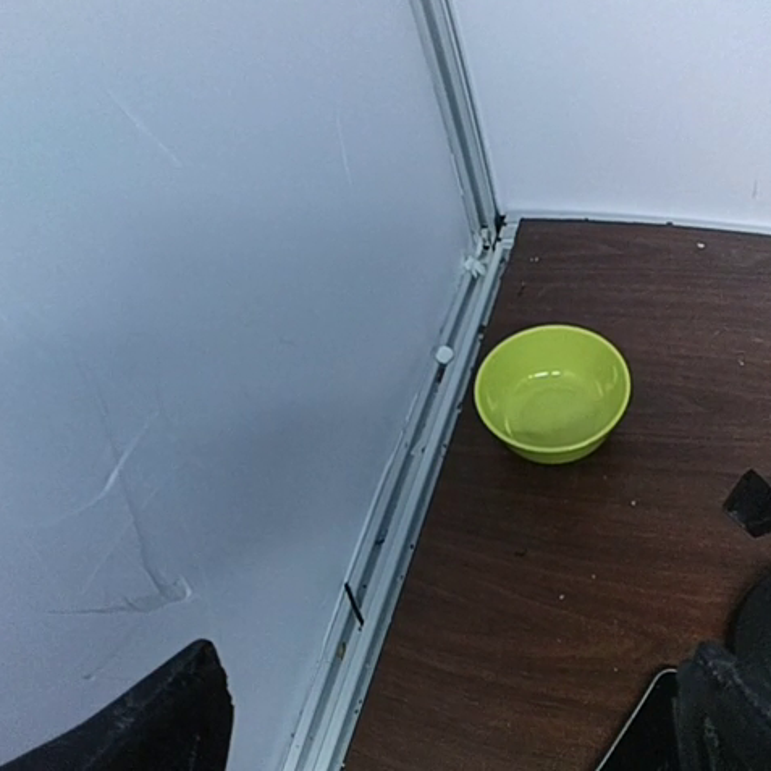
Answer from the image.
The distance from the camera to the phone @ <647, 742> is 271 mm.
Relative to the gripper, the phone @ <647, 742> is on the right.
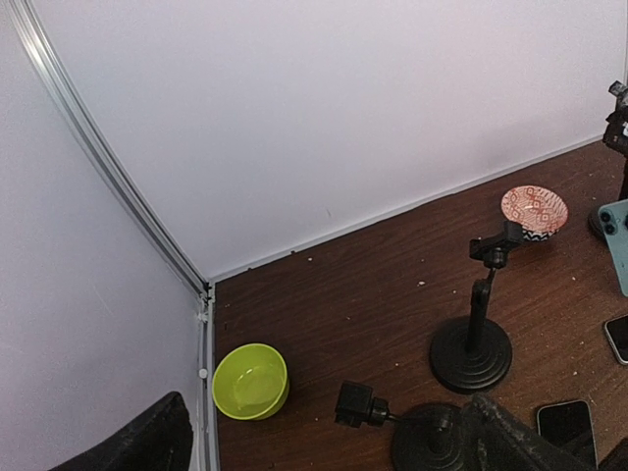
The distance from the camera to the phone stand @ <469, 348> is 371 mm.
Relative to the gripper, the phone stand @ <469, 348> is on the right.
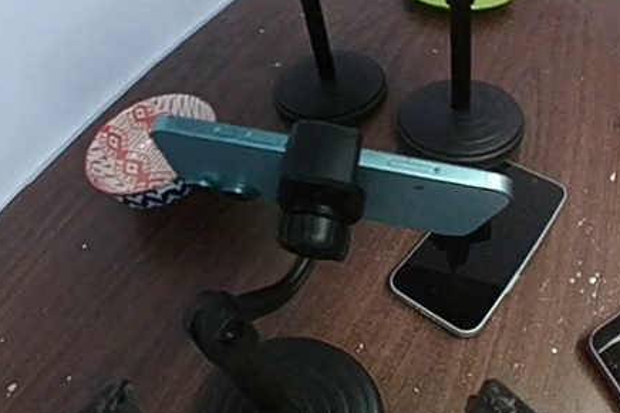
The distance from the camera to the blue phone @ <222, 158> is 187 mm.
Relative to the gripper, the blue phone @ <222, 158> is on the left.
